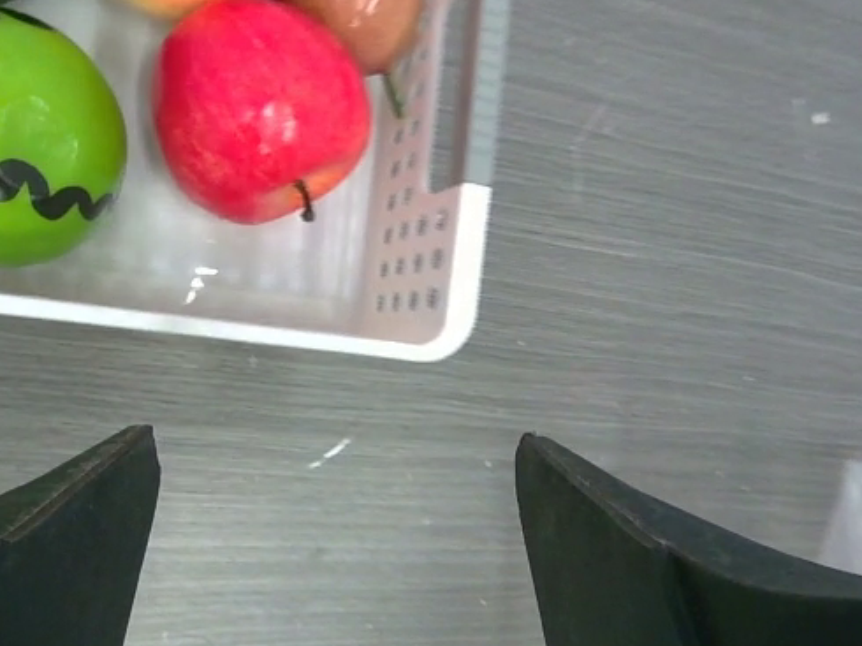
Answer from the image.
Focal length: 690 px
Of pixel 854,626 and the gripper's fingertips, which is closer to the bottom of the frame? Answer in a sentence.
Pixel 854,626 is closer to the bottom edge than the gripper's fingertips.

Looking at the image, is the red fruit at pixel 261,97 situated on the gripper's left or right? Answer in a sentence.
Relative to the end effector, the red fruit at pixel 261,97 falls on the left.

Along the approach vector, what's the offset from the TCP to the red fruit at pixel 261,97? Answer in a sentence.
The along-axis distance from the fingertips to the red fruit at pixel 261,97 works out to 132 mm.

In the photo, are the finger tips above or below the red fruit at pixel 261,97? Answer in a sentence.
The finger tips appear below the red fruit at pixel 261,97 in the photo.

